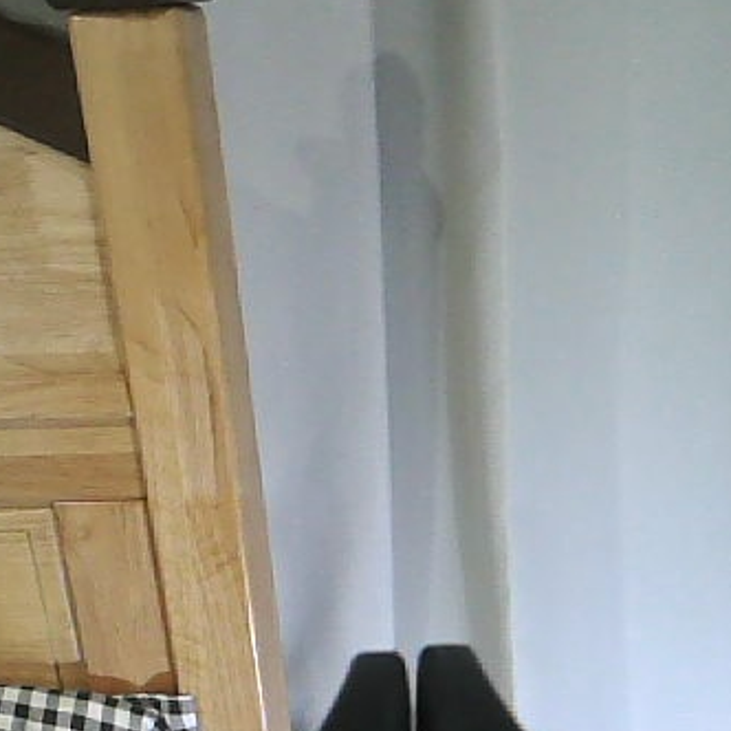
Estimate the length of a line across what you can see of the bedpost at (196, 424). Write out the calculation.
Physical size ≈ 7.2 cm
Endpoints: (138, 434), (251, 416)
Apparent size = √((251 − 138)² + (434 − 416)²) = 114 px
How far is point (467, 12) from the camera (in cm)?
68.7
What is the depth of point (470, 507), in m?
0.775
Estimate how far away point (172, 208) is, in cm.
63.0
